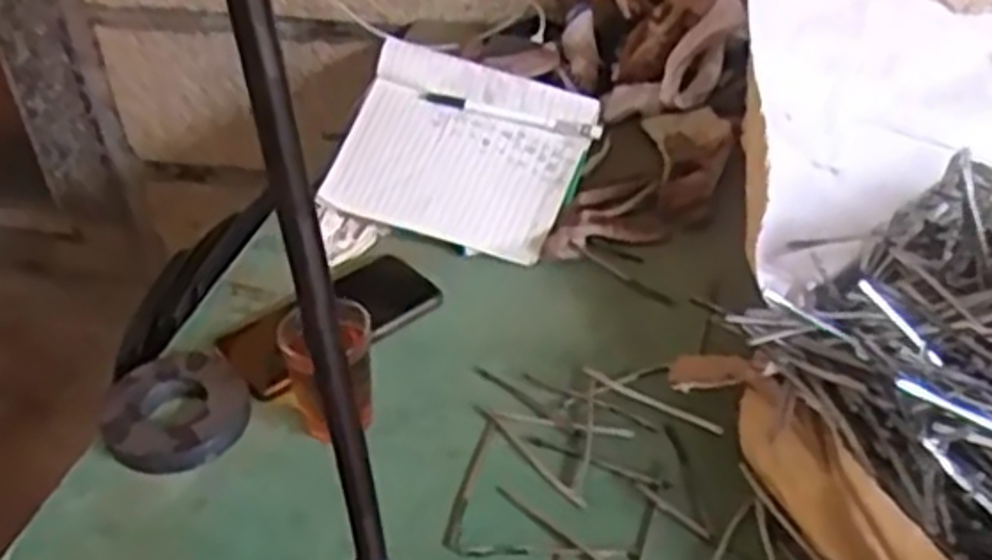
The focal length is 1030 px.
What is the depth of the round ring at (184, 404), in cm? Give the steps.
Opposite edges: (101, 413), (251, 413)
True size: about 10.1 cm
Size in the image = 251 - 101 = 150 px
Distance from the camera = focal length * true size / size in the image = 1030 * 10.1 / 150 = 69.4 cm
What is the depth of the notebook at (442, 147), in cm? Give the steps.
Opposite edges: (338, 151), (587, 151)
True size: about 21.2 cm
Size in the image = 587 - 338 = 249 px
Distance from the camera = focal length * true size / size in the image = 1030 * 21.2 / 249 = 87.7 cm
